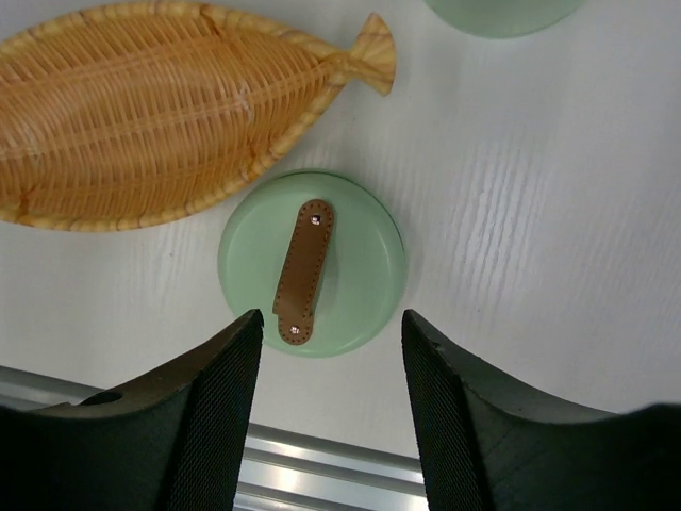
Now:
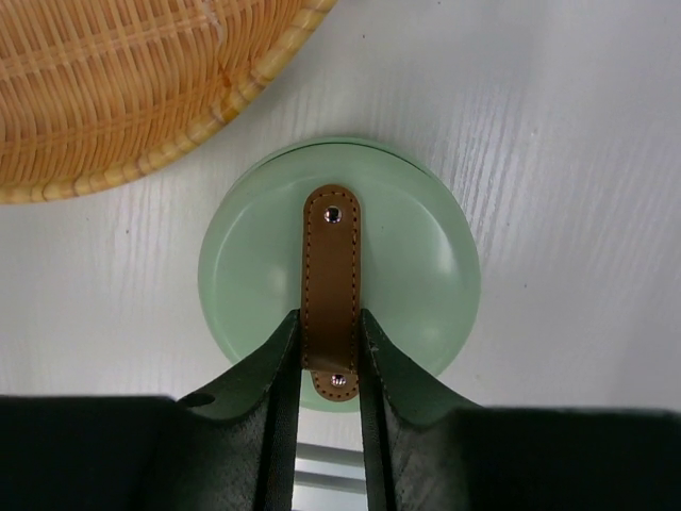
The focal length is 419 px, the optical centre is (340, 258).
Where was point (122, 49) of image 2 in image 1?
[179, 123]
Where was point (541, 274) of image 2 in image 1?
[491, 302]
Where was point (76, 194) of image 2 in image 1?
[139, 226]
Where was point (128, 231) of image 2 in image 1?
[171, 254]
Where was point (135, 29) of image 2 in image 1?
[189, 110]
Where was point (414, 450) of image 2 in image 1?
on the gripper
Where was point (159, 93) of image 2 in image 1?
[203, 155]
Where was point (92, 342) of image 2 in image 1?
[136, 339]
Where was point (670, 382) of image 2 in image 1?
[601, 397]
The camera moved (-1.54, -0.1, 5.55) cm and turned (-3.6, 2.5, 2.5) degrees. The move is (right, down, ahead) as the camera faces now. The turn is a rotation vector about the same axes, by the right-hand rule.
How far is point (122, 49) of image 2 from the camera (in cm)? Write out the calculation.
In image 1: (179, 123)
Lens distortion: small
With the camera's turn undone = (179, 123) rotated by (3.6, -2.5, -2.5) degrees = (147, 98)
Shift in y = 98 - 49 = 49 px
Pixels from centre = 98 - 258 = -160 px
Depth = (focal length × move down - pixels from centre × move ahead) / shift = (419 × (-0.1) - (-160) × 5.55) / 49 = (-41.9 - (-888)) / 49 = 846.1 / 49 = 17.3 cm
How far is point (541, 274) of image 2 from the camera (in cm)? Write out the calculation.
In image 1: (491, 302)
Lens distortion: small
With the camera's turn undone = (491, 302) rotated by (3.6, -2.5, -2.5) degrees = (471, 269)
Shift in x = 471 - 541 = -70 px
Pixels from centre = 471 - 340 = 131 px
Depth = (focal length × move right - pixels from centre × move ahead) / shift = (419 × (-1.54) - 131 × 5.55) / (-70) = (-645.26 - 727.05) / (-70) = -1372.31 / (-70) = 19.6 cm
